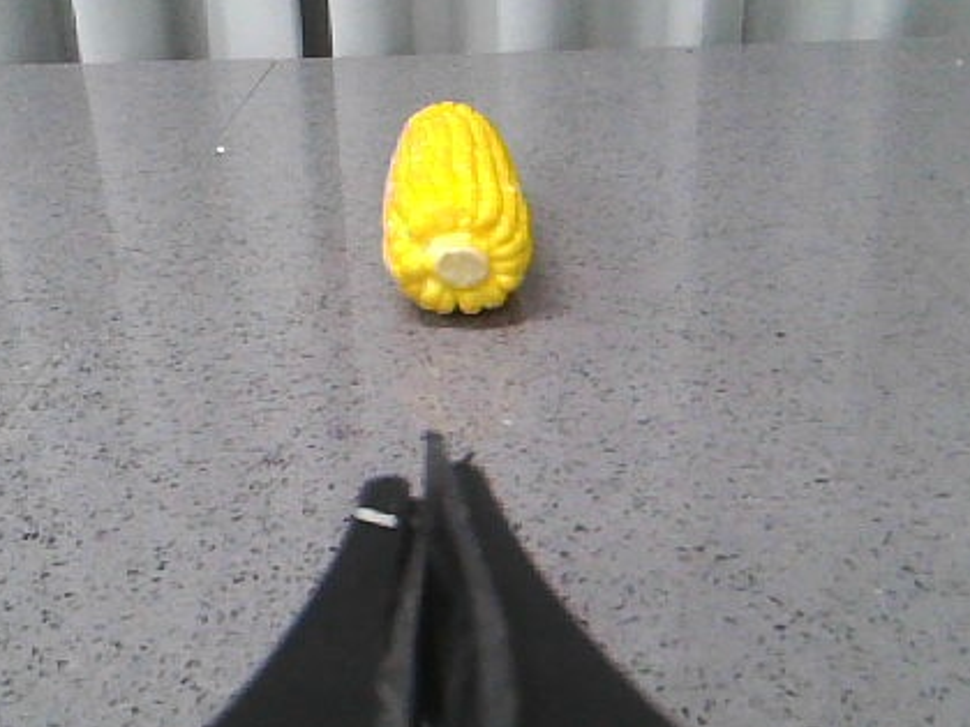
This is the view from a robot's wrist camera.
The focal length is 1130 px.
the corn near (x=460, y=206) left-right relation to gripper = right
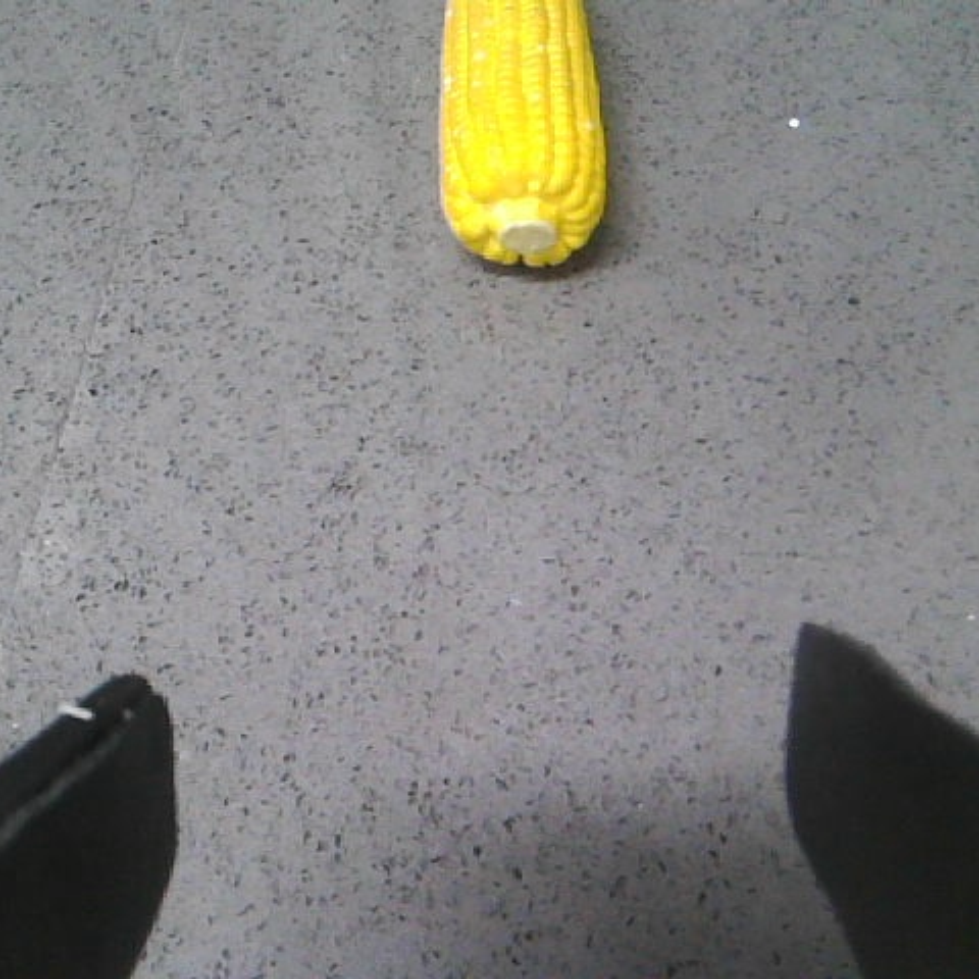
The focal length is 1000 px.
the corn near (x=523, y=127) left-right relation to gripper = right
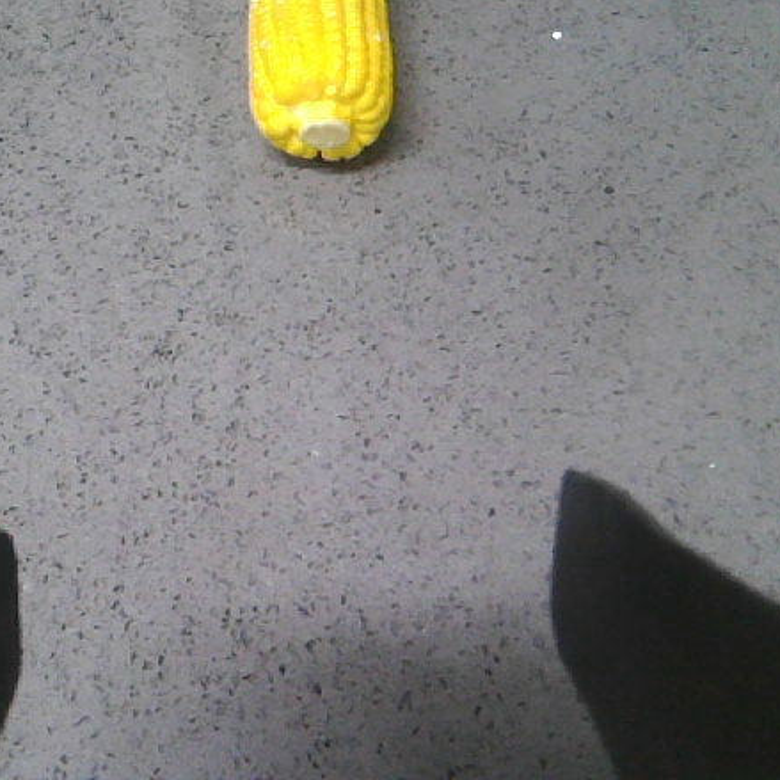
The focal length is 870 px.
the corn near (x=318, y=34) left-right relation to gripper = right
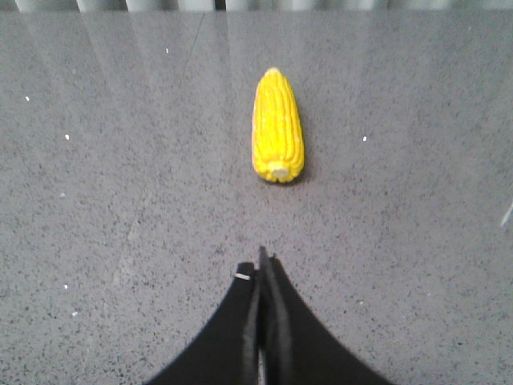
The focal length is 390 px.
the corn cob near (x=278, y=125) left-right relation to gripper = right
